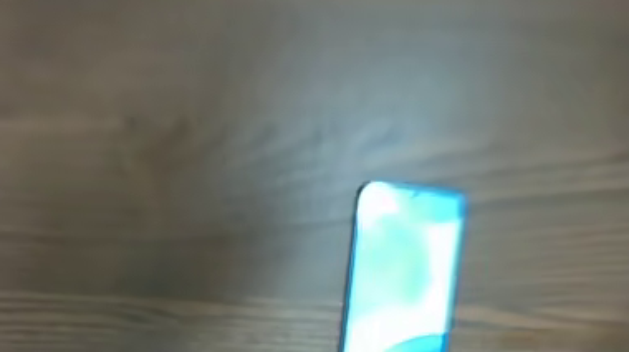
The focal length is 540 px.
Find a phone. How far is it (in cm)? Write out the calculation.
Pixel: (408, 214)
Endpoints: (346, 291), (451, 304)
Span in pixels = sqrt((451 - 346)**2 + (304 - 291)**2) = 106 px
True span ~ 7.7 cm
Depth = focal length * true span / span in pixels = 540 * 7.7 / 106 = 39.2 cm
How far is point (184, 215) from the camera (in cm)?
36.8
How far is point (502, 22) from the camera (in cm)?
38.9
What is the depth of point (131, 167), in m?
0.362
